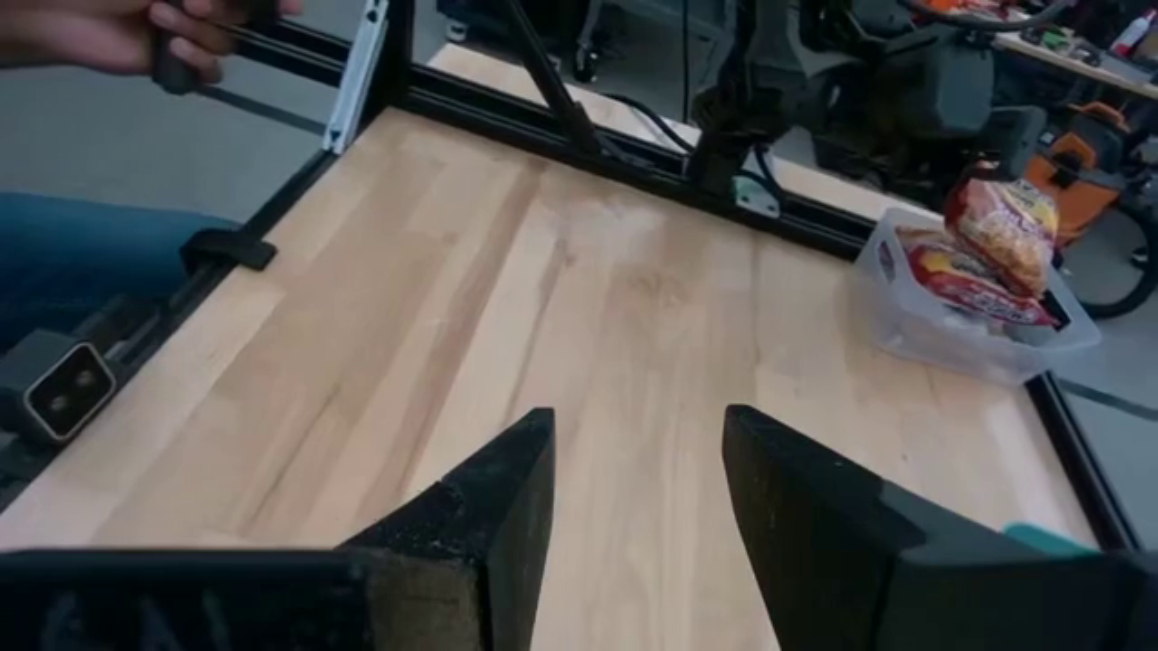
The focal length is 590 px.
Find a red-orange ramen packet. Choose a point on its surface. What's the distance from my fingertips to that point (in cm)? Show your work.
Where the fingertips would meet: at (638, 428), depth ≈ 10.9 cm
Red-orange ramen packet: at (950, 272), depth ≈ 53.0 cm
Ahead = object depth − fingertip depth = 53.0 − 10.9 = 42.1 cm
Right of the fingertips ≈ 32.5 cm
Down from the fingertips ≈ -7.0 cm
Straight-line distance = √(ahead² + right² + down²) = √(42.1² + 32.5² + (-7.0)²) = 53.6 cm
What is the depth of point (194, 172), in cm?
164.8
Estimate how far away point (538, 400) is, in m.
0.422
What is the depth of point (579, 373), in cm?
44.8
